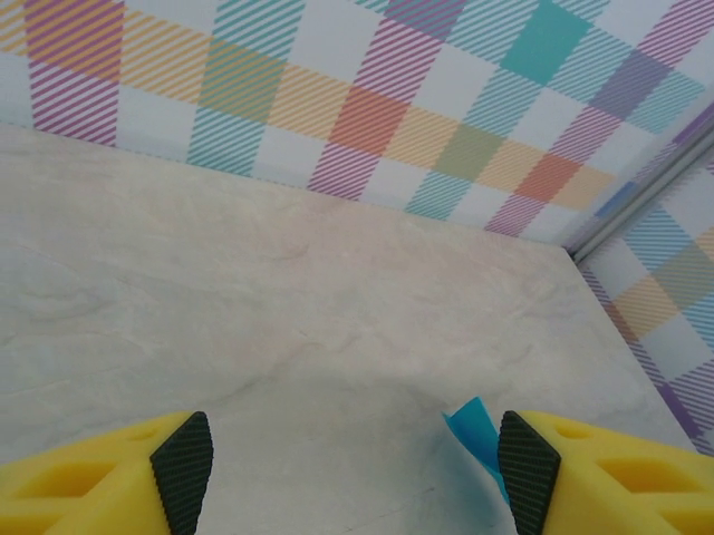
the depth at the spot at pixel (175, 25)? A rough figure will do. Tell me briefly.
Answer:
Approximately 47 cm.
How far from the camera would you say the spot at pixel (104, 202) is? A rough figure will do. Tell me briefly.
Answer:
Depth: 48 cm.
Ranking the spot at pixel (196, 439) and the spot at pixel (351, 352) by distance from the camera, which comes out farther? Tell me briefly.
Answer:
The spot at pixel (351, 352), I'd say.
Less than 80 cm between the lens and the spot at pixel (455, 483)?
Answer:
yes
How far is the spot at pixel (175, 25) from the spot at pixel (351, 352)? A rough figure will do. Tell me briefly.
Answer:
Estimated: 41 cm.
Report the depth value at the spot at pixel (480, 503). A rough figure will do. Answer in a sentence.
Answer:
I'd say 43 cm.
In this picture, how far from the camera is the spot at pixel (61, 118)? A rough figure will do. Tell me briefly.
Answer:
Maybe 52 cm.
